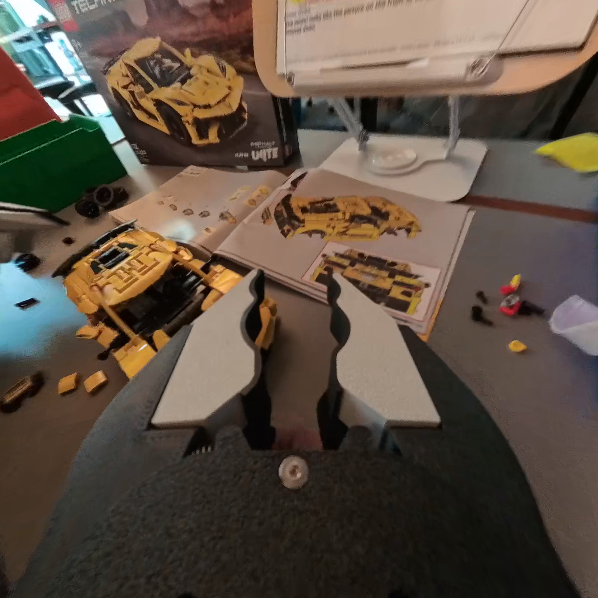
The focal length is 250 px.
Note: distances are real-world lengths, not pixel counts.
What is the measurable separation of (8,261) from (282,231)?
0.317 m

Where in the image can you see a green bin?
(55, 162)

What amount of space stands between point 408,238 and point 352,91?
0.555ft

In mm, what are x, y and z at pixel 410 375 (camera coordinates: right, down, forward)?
(33, 23, 74)

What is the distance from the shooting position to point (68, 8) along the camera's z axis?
1.298 ft

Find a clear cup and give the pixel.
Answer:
[576,323]

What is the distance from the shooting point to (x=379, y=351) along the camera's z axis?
0.269 feet

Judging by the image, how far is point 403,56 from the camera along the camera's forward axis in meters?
0.234

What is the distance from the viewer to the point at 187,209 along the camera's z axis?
0.415 meters

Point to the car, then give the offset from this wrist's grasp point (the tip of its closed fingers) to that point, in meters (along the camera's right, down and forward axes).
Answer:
(135, 284), offset (-0.143, 0.003, 0.069)

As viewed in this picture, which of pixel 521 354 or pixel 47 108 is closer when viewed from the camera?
pixel 521 354

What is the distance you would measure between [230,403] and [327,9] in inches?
14.77

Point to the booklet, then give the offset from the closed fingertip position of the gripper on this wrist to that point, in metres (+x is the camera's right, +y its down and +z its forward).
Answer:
(339,236), offset (0.051, -0.061, 0.154)

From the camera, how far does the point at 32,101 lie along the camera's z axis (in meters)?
0.808

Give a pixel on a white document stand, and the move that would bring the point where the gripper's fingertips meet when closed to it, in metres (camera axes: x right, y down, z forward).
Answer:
[404,168], offset (0.155, -0.176, 0.214)

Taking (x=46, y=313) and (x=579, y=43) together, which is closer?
(x=579, y=43)

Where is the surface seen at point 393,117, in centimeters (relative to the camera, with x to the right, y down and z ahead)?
(76.8, -147.2, 203.9)

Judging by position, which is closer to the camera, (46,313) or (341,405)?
(341,405)

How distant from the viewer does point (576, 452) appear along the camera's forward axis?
0.501ft

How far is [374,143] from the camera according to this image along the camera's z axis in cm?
43.1

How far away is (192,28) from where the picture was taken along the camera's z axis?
1.141 ft

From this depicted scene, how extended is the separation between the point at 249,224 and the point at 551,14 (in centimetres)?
31.0
